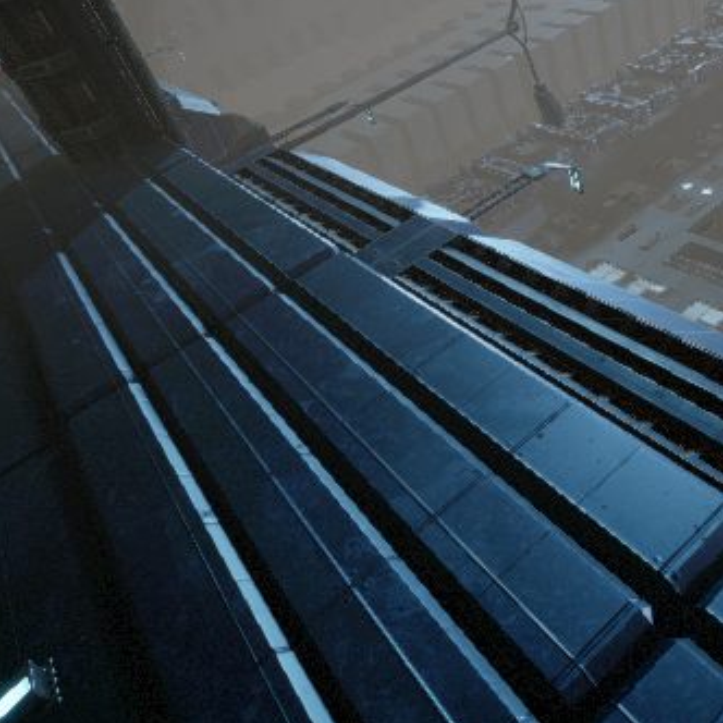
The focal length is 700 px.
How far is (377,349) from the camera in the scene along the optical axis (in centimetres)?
707

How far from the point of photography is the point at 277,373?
738 cm

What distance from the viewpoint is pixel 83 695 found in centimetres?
570

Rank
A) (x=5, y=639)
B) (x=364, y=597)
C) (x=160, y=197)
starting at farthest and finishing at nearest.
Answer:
(x=160, y=197) → (x=5, y=639) → (x=364, y=597)

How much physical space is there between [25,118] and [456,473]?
19.9 m

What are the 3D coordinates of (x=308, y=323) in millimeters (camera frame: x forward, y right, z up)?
(7868, -528, 452)

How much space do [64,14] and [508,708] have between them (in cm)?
1393

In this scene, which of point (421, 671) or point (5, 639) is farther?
point (5, 639)

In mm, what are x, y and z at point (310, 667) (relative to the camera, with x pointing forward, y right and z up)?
(5093, -293, -2051)

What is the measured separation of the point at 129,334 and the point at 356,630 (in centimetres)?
548

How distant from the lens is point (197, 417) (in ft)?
24.1

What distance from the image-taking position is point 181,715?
16.4 feet

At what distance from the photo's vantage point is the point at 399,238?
942 cm

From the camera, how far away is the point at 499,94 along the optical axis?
53385 mm

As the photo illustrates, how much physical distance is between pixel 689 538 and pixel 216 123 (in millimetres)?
18197

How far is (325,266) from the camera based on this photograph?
8.66 m

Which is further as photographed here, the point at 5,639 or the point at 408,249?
the point at 408,249

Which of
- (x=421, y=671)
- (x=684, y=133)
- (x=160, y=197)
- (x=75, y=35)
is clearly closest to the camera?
(x=421, y=671)

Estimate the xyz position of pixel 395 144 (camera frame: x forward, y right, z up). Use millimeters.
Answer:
(50658, 2683, 16171)

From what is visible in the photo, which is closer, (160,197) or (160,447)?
(160,447)

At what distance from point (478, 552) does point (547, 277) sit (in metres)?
3.73

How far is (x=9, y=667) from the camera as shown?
619cm

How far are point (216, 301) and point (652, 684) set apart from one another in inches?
261
